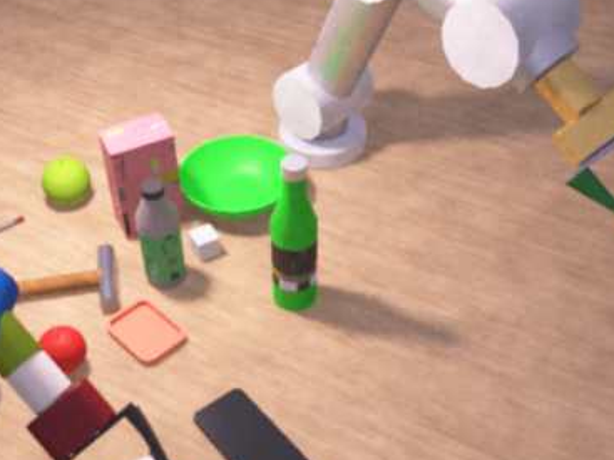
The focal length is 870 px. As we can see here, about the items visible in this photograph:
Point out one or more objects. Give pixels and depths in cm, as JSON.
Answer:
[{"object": "bottle", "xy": [159, 238], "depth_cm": 113.2}, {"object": "box", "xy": [136, 163], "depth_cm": 119.2}]

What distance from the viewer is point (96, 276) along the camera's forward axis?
118.5 centimetres

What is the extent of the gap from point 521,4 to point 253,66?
69.1 centimetres

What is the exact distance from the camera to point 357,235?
1282 millimetres

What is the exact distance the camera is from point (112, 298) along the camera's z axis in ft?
3.783

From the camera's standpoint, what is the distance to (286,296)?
115.3 centimetres

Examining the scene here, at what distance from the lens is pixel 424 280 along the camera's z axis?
121.6 cm

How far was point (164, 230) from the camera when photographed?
112.6 centimetres

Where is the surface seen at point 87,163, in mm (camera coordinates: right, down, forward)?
(-361, -112, 1408)

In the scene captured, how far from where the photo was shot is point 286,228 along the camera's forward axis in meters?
1.074

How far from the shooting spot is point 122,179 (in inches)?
47.17

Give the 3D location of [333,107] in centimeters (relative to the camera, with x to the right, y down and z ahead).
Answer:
(3.7, -18.1, 132.6)
